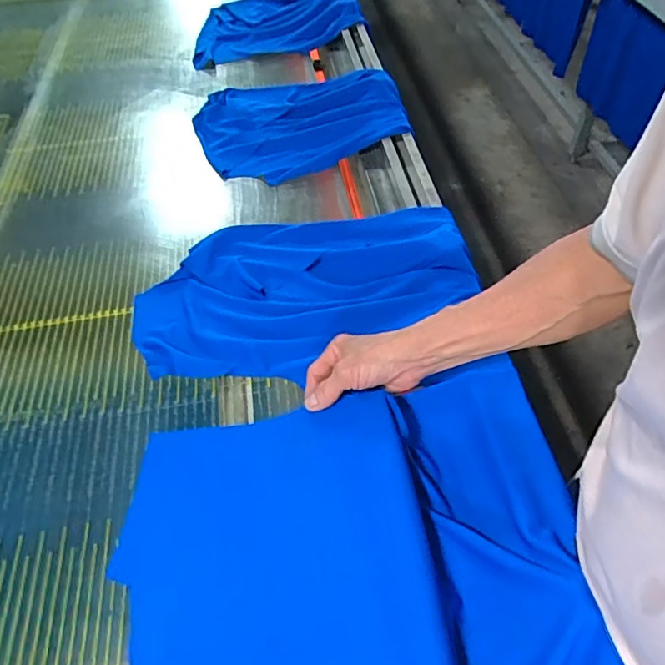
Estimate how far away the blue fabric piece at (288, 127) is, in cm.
88.1
